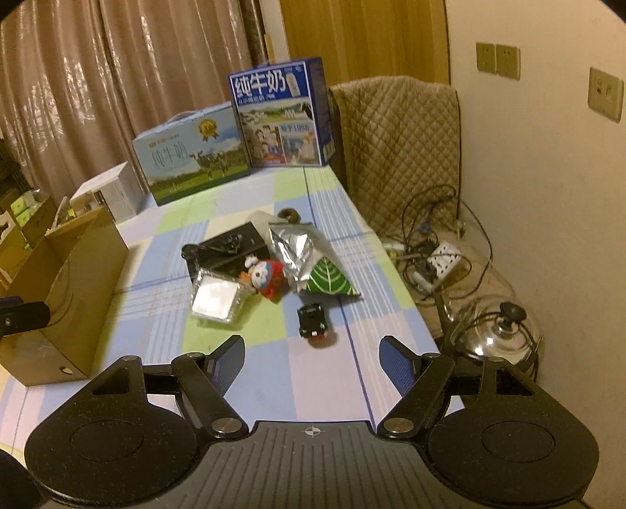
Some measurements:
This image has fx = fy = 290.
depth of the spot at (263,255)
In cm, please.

44.9 centimeters

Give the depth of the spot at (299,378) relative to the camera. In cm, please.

31.5 centimeters

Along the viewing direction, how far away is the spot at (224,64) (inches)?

47.9 inches

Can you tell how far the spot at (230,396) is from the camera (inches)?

12.1 inches

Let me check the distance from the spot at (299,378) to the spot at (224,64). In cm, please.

158.8 centimeters

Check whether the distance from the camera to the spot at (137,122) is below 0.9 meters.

no

